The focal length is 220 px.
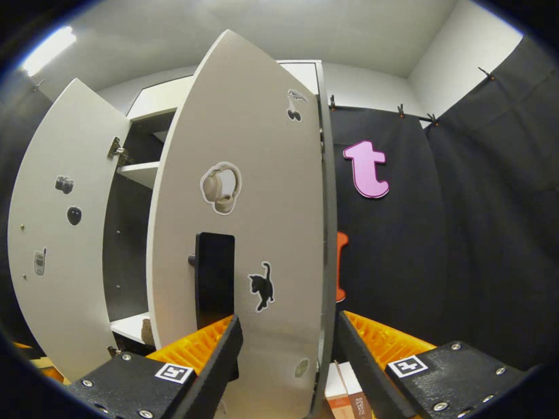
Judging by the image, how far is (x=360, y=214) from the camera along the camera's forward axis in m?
0.816

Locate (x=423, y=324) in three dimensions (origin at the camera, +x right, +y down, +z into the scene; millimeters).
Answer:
(596, 540, 638)

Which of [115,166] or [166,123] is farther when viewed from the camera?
[166,123]

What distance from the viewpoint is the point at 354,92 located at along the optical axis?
1.392 m

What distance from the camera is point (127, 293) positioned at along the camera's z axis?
482mm

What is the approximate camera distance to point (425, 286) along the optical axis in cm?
69.0

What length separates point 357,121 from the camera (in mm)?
944

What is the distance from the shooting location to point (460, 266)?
0.644m

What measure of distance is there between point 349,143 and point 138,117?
0.837 meters

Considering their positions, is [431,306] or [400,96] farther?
[400,96]

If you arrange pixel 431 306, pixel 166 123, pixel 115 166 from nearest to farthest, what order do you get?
1. pixel 115 166
2. pixel 166 123
3. pixel 431 306

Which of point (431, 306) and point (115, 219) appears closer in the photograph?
point (115, 219)

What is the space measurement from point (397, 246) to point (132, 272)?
942 millimetres

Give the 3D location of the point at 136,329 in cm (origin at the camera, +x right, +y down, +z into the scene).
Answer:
(-36.2, 33.7, 37.7)

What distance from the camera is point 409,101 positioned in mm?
1312

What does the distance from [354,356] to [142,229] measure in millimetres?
702

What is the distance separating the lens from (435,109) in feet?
3.848

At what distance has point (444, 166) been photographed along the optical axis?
2.600 feet

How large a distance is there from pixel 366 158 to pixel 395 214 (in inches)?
11.79

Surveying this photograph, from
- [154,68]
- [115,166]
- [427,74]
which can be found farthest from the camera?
[154,68]

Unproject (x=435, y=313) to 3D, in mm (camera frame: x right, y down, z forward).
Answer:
(650, 492, 640)

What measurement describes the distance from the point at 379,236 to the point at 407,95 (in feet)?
4.855

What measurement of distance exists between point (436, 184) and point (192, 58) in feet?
7.244
